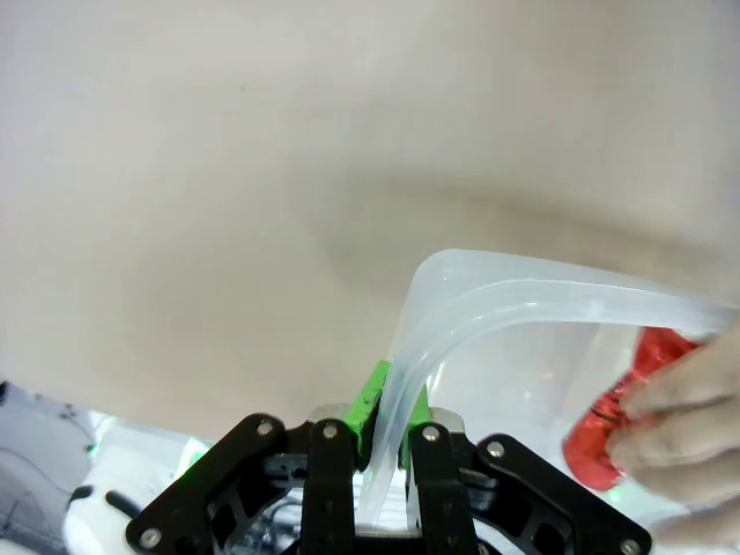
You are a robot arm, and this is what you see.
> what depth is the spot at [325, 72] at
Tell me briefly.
Roughly 11.6 inches from the viewpoint.
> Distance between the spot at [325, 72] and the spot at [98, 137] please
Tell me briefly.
About 7.4 inches.
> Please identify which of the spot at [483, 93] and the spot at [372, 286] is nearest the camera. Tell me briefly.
The spot at [483, 93], it seems.
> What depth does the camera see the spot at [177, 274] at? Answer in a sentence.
I'd estimate 12.5 inches.
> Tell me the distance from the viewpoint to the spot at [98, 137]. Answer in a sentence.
The depth is 10.8 inches.
